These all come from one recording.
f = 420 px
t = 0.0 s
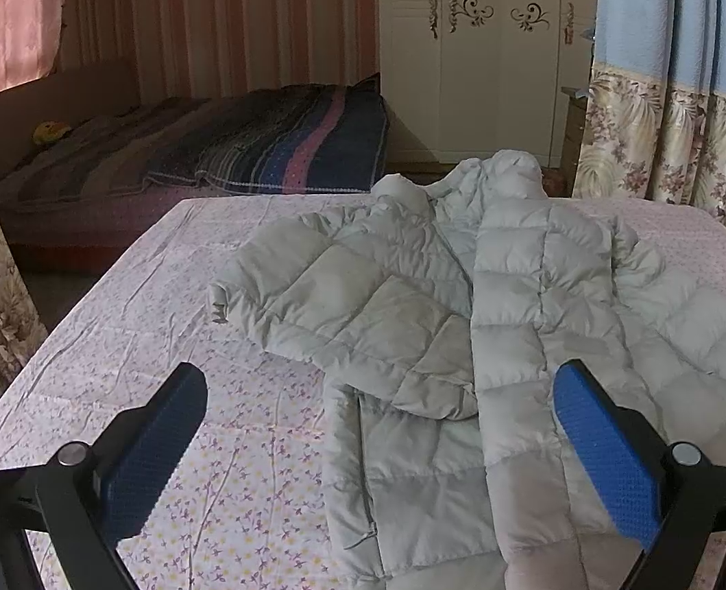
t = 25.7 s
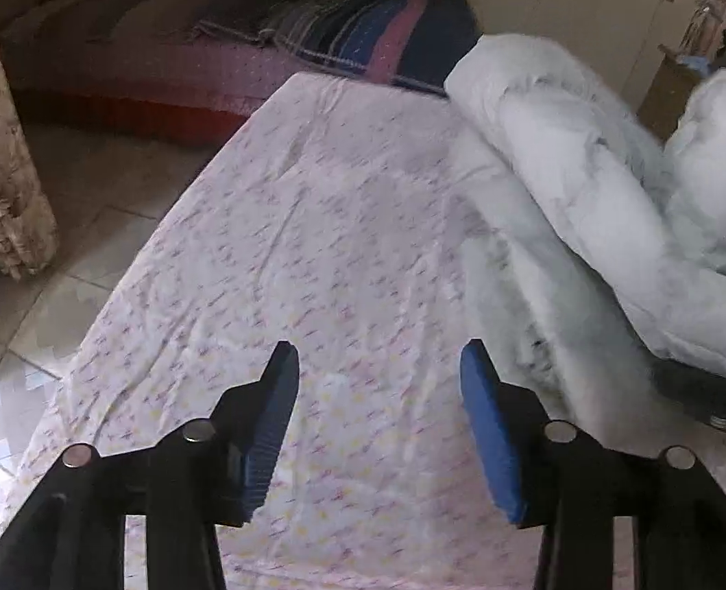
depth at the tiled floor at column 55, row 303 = 951 mm
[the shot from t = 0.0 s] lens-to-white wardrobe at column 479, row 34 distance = 2230 mm
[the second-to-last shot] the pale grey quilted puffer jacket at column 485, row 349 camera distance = 306 mm
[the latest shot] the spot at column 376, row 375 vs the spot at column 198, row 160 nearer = the spot at column 376, row 375
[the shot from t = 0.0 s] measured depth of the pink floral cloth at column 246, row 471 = 287 mm
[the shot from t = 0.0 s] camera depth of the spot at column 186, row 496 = 266 mm
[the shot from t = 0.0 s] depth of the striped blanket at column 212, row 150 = 1577 mm
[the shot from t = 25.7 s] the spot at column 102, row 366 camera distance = 204 mm
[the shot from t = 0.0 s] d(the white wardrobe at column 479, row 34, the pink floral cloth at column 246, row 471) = 2746 mm
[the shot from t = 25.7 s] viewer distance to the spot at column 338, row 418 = 211 mm
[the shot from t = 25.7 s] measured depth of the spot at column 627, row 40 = 1864 mm
